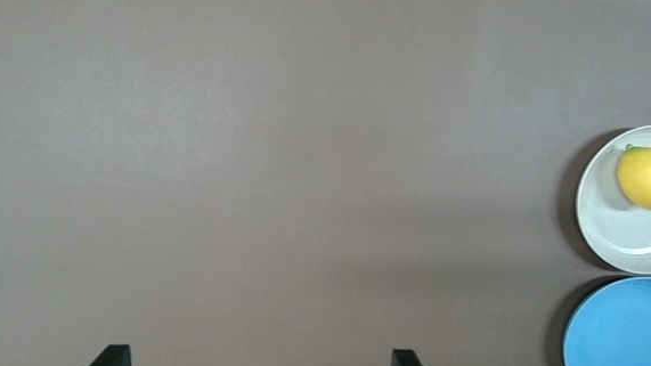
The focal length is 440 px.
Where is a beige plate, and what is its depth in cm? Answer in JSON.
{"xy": [605, 221], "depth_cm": 57.0}
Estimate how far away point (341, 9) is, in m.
0.564
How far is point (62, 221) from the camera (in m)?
0.587
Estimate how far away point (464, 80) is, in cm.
57.1
